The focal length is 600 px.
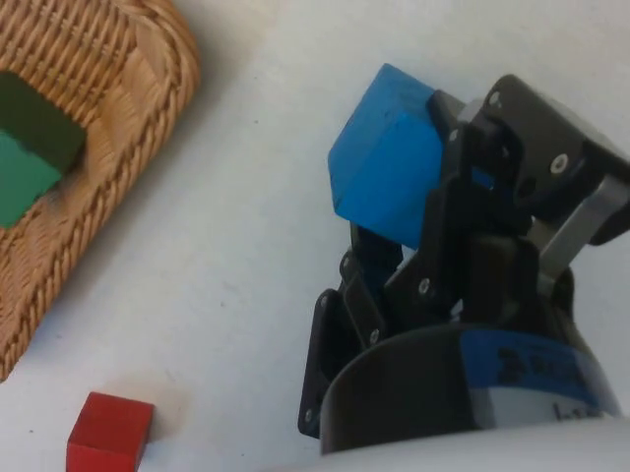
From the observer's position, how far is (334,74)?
321 mm

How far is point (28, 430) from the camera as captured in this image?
19.27 inches

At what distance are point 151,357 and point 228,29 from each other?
24.5cm

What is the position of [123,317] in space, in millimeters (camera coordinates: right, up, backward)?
(-135, -49, -419)

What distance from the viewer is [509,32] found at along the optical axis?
1.006 ft

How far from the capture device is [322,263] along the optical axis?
38.9 centimetres

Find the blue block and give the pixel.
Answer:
(384, 163)

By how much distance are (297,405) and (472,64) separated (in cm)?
27.9

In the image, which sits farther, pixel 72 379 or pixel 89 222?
pixel 72 379

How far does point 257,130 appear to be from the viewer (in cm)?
34.0

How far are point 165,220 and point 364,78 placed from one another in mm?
151

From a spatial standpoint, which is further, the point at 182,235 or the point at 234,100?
the point at 182,235

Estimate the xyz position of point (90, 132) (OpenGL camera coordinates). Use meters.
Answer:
(-0.122, 0.062, -0.326)

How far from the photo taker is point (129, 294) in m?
0.408

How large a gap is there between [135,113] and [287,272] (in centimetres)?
14.9

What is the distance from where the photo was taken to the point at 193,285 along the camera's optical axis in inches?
15.83

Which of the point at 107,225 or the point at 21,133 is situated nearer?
the point at 21,133

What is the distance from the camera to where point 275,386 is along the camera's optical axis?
0.452 m
